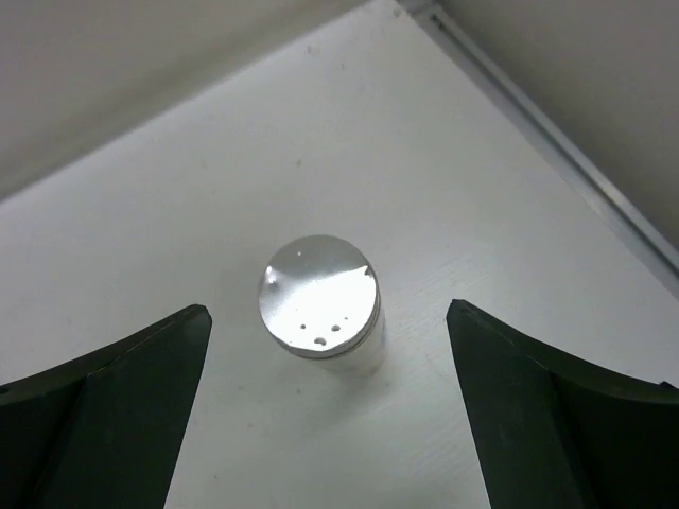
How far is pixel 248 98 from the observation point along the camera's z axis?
1.404 ft

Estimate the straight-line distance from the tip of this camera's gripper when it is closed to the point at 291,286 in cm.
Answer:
5.0

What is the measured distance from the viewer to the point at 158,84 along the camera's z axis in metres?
0.422

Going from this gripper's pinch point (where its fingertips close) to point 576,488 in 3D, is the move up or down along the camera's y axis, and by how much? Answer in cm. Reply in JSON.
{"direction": "down", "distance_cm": 2.0}

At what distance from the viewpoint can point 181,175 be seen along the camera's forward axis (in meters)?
0.405

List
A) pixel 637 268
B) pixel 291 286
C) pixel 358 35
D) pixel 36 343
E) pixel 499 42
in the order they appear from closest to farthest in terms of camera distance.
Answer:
pixel 291 286, pixel 637 268, pixel 36 343, pixel 499 42, pixel 358 35

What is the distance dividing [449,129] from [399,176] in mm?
67

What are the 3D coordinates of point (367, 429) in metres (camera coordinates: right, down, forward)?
(0.019, 0.127, 0.308)

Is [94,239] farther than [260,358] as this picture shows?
Yes

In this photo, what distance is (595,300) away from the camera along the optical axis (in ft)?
1.044

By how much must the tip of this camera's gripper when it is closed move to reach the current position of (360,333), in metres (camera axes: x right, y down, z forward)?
(0.013, 0.014, 0.038)

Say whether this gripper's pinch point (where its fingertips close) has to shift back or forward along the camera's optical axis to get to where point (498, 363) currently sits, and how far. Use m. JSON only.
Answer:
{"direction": "back", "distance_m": 0.048}

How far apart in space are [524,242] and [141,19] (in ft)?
1.244

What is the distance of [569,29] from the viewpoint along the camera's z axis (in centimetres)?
33.0

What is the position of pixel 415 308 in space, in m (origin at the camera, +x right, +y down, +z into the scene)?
(0.059, 0.040, 0.334)

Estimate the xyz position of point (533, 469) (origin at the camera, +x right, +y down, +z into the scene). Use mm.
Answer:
(38, 42, 83)

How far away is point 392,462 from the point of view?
29.9cm

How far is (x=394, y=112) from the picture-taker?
40.0cm

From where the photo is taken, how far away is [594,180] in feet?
1.157

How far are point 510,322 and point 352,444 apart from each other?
0.151 metres

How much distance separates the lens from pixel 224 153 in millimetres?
408

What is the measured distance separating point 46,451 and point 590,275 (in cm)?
35.5

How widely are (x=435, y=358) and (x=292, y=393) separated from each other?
0.373 ft

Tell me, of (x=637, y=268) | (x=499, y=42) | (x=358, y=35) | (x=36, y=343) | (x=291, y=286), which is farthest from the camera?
(x=358, y=35)

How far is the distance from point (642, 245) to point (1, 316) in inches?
21.96

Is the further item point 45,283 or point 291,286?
point 45,283

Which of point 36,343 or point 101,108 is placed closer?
point 36,343
